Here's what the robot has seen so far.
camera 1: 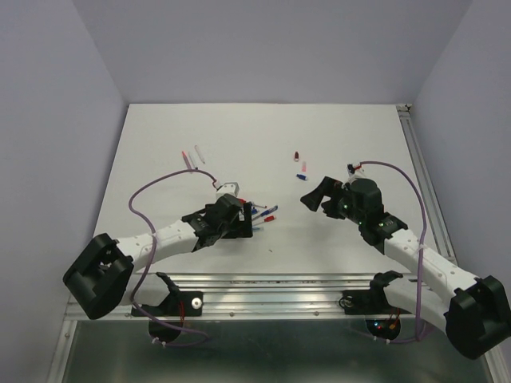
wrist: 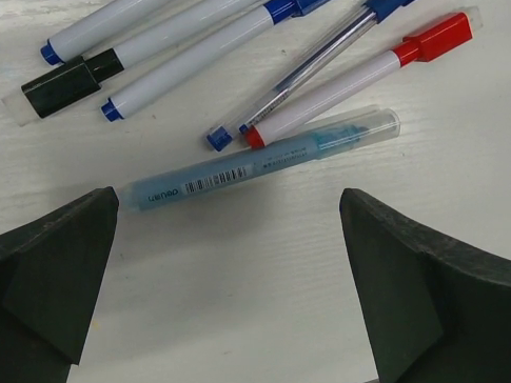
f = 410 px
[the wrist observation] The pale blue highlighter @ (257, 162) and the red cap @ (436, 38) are 4 inches apart.
